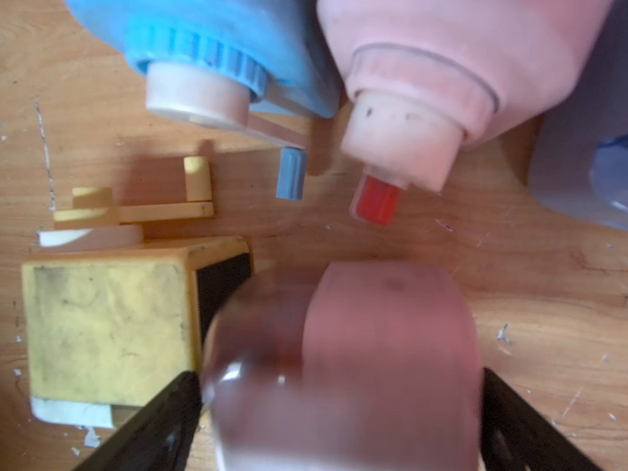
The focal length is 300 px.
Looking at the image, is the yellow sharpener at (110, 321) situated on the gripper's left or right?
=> Left.
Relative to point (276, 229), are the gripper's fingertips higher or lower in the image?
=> Lower.
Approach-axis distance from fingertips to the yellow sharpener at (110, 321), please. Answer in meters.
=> 0.012 meters.
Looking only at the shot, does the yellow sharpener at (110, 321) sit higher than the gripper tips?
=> Yes.
